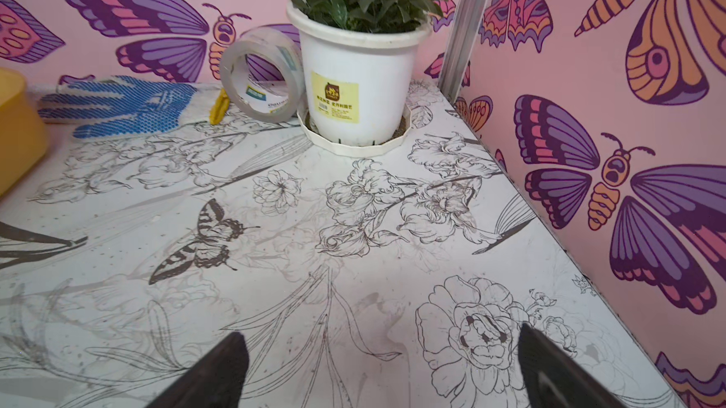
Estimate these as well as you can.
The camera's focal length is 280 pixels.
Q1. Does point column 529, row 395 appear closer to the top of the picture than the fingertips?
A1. No.

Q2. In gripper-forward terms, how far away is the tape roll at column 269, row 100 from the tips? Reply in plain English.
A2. About 14.0 inches along the axis.

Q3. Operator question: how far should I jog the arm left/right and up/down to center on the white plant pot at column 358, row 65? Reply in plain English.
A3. Just 1.1 inches left and 2.6 inches up.

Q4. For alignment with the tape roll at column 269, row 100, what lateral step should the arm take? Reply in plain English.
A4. About 6.7 inches left.

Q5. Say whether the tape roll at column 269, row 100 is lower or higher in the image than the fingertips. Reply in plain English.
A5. In the image, the tape roll at column 269, row 100 appears higher than the fingertips.

